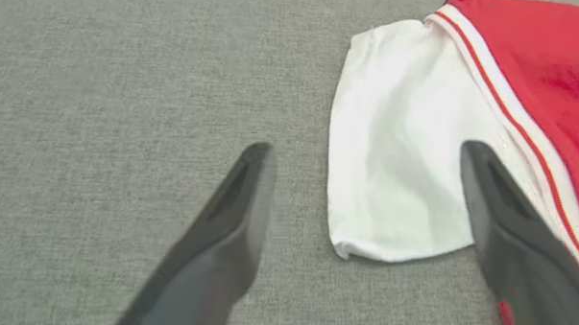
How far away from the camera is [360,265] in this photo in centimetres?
18.9

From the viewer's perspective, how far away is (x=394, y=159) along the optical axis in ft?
0.667

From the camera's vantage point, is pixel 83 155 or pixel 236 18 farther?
pixel 236 18

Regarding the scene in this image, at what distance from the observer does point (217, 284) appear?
78mm

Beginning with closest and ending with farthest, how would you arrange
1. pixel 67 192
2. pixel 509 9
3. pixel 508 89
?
pixel 67 192 < pixel 508 89 < pixel 509 9

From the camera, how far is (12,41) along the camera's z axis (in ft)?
0.797

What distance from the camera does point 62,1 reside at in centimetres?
26.3

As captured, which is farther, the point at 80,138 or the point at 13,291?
the point at 80,138

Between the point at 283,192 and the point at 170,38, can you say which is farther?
the point at 170,38

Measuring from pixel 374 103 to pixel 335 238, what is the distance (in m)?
0.071

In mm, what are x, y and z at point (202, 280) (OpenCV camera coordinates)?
(-13, 18, 76)

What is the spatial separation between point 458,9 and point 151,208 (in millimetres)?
183

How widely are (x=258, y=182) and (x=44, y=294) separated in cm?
12.2

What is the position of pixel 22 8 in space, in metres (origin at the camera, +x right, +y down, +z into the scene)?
(-0.141, -0.082, 0.258)

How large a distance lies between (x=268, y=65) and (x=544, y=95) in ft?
0.466

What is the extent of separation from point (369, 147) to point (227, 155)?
63 mm

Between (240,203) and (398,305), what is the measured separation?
116mm

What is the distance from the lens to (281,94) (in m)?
0.234

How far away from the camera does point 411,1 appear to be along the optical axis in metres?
0.290

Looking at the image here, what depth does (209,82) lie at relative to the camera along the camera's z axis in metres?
0.235

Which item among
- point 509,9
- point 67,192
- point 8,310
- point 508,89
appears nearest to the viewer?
point 8,310

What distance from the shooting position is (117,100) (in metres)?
0.225

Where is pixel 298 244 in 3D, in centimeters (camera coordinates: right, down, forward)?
(0.4, 3.3, 19.2)
